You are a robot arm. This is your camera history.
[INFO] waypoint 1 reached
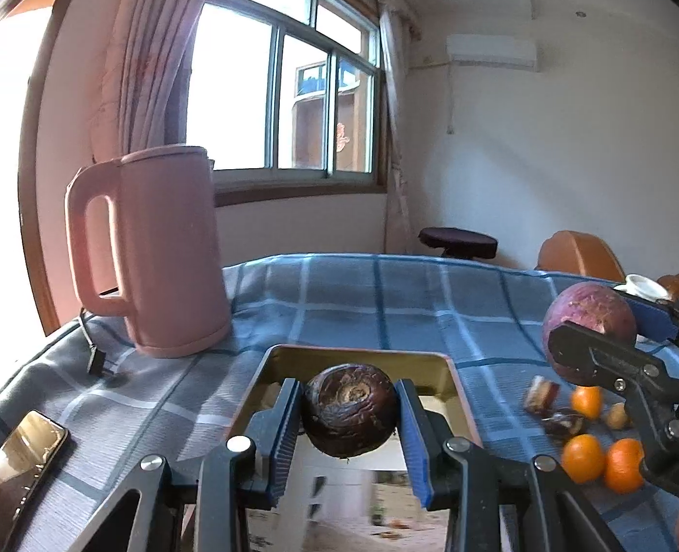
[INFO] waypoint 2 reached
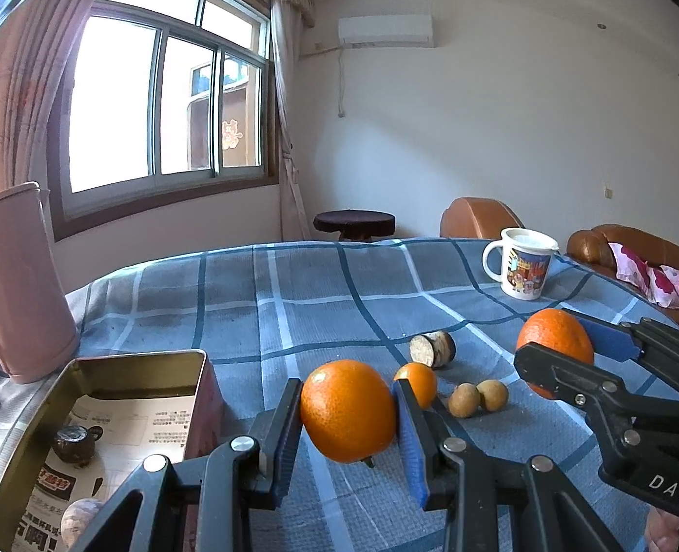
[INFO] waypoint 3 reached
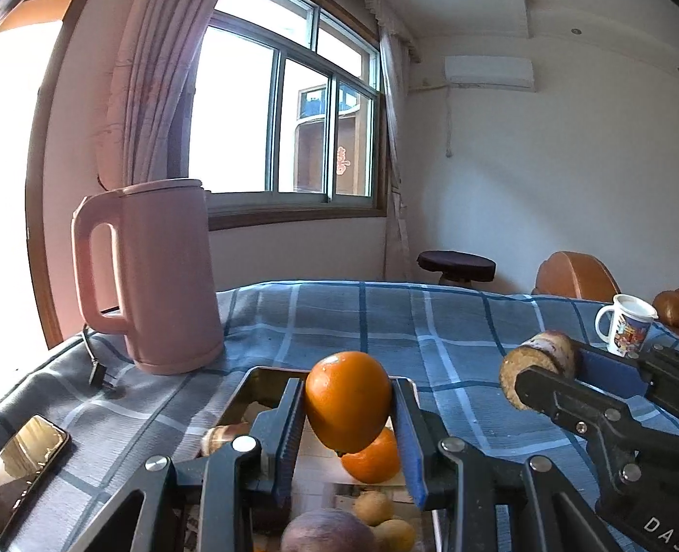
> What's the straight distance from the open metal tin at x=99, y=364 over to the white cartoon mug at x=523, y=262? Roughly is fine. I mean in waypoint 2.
Roughly 54cm in a straight line.
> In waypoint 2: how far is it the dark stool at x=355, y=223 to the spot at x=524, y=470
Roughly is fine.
The distance is about 211cm.
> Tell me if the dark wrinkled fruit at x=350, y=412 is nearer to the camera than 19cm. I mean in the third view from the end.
Yep.
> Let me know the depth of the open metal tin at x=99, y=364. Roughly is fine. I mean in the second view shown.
Somewhere near 19cm.
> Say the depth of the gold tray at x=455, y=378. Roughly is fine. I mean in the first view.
About 20cm from the camera.
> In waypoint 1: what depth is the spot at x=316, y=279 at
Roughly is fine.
The depth is 43cm.
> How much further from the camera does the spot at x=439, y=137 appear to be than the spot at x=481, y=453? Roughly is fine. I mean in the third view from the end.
Roughly 231cm farther from the camera.
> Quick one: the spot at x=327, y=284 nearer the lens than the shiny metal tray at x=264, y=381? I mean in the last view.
Nope.
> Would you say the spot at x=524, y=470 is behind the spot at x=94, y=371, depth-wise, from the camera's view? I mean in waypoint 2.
Nope.
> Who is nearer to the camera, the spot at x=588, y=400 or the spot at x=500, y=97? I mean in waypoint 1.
I'd say the spot at x=588, y=400.
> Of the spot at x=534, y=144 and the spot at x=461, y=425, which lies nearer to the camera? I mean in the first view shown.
The spot at x=461, y=425 is the nearer one.
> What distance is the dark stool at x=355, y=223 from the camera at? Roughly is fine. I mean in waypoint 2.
Roughly 212cm from the viewpoint.
